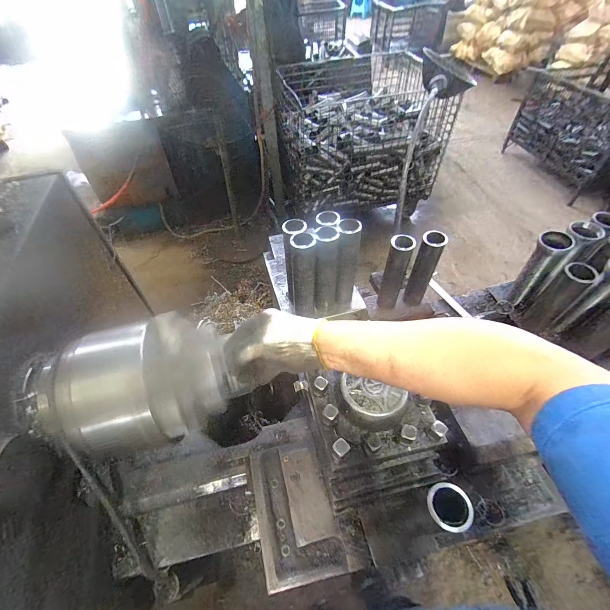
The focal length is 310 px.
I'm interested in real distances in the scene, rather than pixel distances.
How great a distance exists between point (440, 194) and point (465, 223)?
20.50 inches

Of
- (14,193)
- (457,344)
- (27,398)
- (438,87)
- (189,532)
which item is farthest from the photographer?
(438,87)

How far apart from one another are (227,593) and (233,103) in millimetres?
2365

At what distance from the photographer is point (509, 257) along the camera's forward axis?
200.4cm

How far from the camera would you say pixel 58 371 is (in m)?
0.40

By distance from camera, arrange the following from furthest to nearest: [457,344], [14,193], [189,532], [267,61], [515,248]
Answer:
[515,248], [267,61], [14,193], [189,532], [457,344]

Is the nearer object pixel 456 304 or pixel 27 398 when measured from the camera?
pixel 27 398

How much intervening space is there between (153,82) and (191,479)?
2.13m

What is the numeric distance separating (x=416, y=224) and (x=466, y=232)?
34.8cm

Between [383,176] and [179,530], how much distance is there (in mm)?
2048

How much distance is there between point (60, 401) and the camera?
1.259 feet

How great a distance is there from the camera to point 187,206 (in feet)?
7.39

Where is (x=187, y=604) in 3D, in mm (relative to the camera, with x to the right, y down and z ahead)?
(-413, 1046, 988)

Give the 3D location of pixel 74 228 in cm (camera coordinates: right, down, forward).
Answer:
(-50.3, -16.5, 65.7)

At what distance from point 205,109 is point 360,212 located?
1144 millimetres

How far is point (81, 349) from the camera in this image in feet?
1.41

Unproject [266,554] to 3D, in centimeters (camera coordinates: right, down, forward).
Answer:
(-5.8, 37.7, 43.9)

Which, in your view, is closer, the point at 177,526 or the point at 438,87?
the point at 177,526

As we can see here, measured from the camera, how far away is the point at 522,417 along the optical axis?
284 millimetres

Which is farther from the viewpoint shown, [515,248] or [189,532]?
[515,248]

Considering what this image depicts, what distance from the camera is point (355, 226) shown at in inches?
22.22

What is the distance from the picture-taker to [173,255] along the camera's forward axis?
2.39 metres

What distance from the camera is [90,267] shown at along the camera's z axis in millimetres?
686
